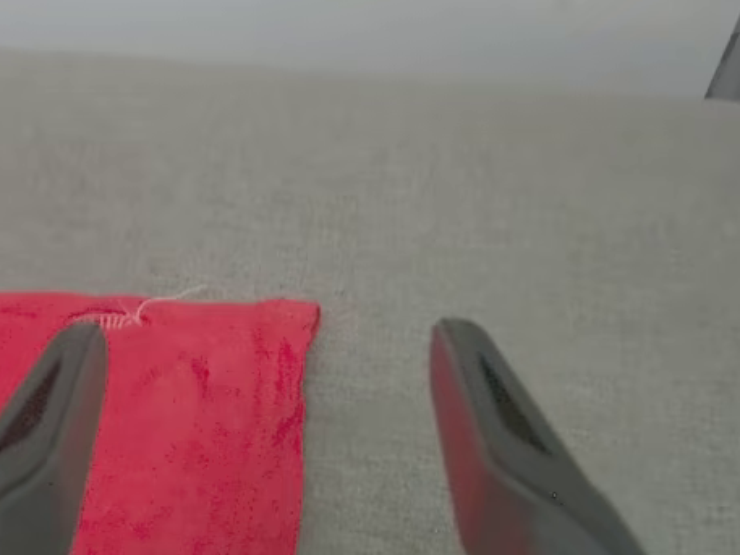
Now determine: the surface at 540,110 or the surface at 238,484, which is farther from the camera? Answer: The surface at 540,110 is further away.
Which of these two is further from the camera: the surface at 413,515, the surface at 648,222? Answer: The surface at 648,222, it's more distant.
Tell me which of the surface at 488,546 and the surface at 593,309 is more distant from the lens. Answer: Farther: the surface at 593,309
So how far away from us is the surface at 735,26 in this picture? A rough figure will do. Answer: 0.53 m or so.
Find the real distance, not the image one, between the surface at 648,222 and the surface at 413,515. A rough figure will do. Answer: Approximately 0.15 m.
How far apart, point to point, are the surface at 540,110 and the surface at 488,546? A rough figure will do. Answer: I'd say 0.29 m.
